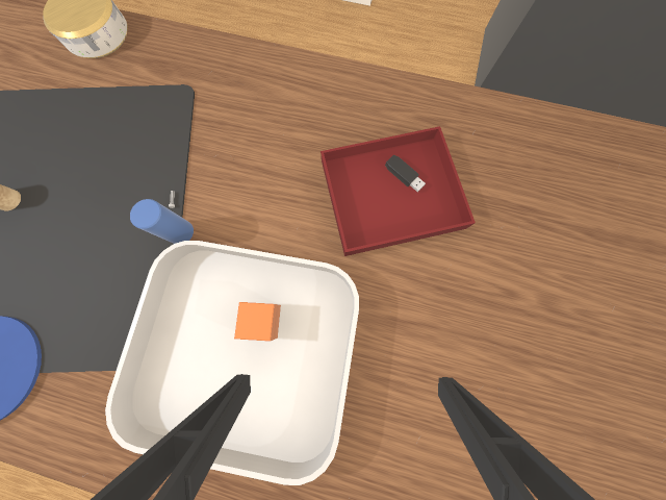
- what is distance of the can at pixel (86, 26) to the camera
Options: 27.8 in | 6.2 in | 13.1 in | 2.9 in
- 13.1 in
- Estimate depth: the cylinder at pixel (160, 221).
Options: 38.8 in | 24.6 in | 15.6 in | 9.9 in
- 9.9 in
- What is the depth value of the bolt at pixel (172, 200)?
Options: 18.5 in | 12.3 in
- 12.3 in
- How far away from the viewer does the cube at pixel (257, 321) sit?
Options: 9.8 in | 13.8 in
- 9.8 in
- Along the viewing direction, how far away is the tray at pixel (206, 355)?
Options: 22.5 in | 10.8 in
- 10.8 in
